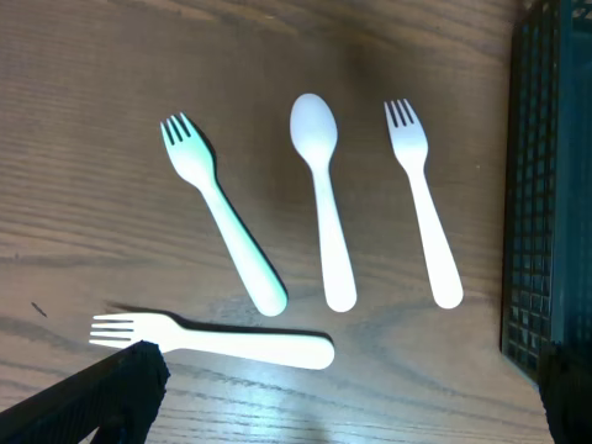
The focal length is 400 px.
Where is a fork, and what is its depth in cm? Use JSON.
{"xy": [406, 130], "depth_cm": 29.6}
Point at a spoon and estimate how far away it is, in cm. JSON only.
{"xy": [312, 123], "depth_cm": 28.8}
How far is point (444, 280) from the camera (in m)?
0.296
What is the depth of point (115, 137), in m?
0.282
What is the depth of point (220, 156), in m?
0.288
